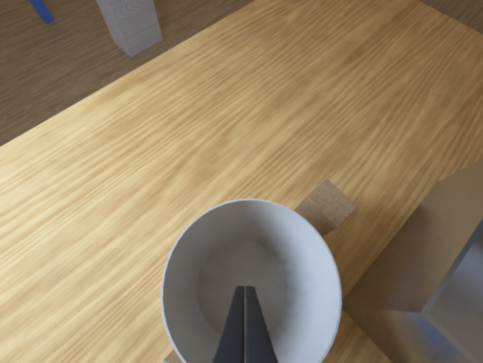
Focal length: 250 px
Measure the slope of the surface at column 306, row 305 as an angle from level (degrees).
83°.
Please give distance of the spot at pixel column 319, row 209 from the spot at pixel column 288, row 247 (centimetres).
6.0 cm.
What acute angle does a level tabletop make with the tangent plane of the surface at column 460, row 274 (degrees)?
0°.
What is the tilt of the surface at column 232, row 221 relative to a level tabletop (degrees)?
84°.
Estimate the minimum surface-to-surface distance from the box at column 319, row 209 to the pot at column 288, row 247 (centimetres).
3.4 cm.
